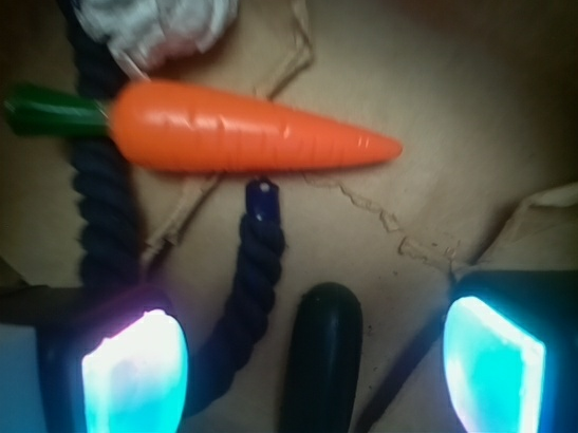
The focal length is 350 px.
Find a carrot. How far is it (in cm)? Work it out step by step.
Location: (249, 137)
Endpoints: (7, 98), (378, 164)
Size in the image = sqrt((378 - 7)**2 + (164 - 98)**2) = 377 px
True size ~ 14.0 cm
Distance from the camera = focal length * true size / size in the image = 350 * 14.0 / 377 = 13.0 cm
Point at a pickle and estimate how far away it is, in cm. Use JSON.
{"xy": [321, 359], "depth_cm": 12.8}
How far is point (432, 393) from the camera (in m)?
0.136
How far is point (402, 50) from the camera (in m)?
0.144
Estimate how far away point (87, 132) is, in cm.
11.9
